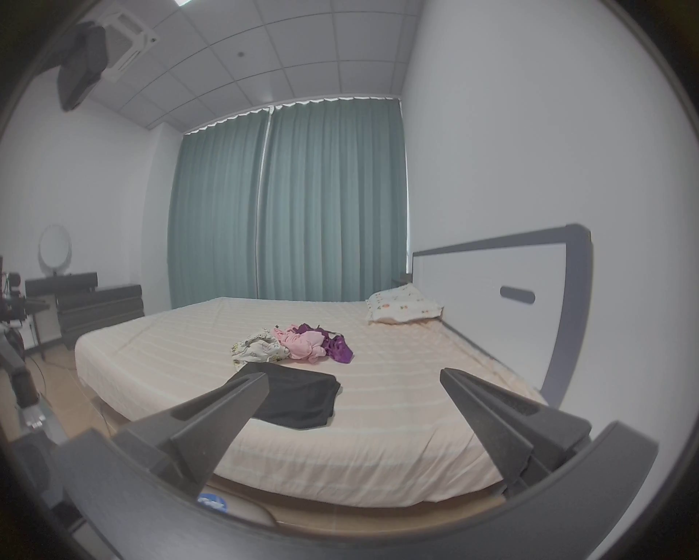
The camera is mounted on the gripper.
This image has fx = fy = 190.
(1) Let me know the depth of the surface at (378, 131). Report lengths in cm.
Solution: The camera is 183.3 cm from the surface at (378, 131).
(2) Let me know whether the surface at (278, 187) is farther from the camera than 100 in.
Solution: No
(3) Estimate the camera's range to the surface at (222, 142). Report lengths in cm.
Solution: Roughly 191.6 cm from the viewpoint.
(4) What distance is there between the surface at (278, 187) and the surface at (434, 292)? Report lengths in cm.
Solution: 194.2 cm or so.
